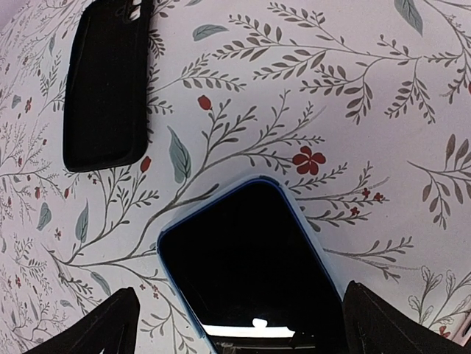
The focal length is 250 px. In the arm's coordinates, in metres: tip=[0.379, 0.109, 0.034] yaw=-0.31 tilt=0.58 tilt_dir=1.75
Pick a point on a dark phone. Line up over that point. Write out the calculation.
Dark phone: pixel (241, 259)
Spot straight below the gripper: (248, 292)
Offset right in the image: about -0.003 m
Offset up in the image: about 0.016 m
Image right, in the arm's axes = (cos(yaw), sin(yaw)) = (cos(-0.31), sin(-0.31)) = (0.952, -0.305)
Image up, in the arm's axes = (-sin(yaw), cos(yaw)) = (0.305, 0.952)
Move = offset right * image right + offset up * image up = -0.003 * (0.952, -0.305) + 0.016 * (0.305, 0.952) = (0.002, 0.016) m
Goal = tip + move = (0.379, 0.109) + (0.002, 0.016) = (0.381, 0.125) m
Length of the move = sqrt(0.002^2 + 0.016^2) = 0.016 m
Lined up before moving (within 0.02 m)? 0.016 < 0.02, so yes
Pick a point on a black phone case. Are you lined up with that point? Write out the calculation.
Black phone case: pixel (105, 118)
Spot straight below the gripper: (248, 292)
Offset right in the image: about -0.098 m
Offset up in the image: about 0.096 m
Image right, in the arm's axes = (cos(yaw), sin(yaw)) = (cos(-0.31), sin(-0.31)) = (0.952, -0.305)
Image up, in the arm's axes = (-sin(yaw), cos(yaw)) = (0.305, 0.952)
Move = offset right * image right + offset up * image up = -0.098 * (0.952, -0.305) + 0.096 * (0.305, 0.952) = (-0.064, 0.121) m
Goal = tip + move = (0.379, 0.109) + (-0.064, 0.121) = (0.315, 0.230) m
Length of the move = sqrt((-0.064)^2 + 0.121^2) = 0.137 m
Lined up (within 0.02 m)? 0.137 >= 0.02, so no
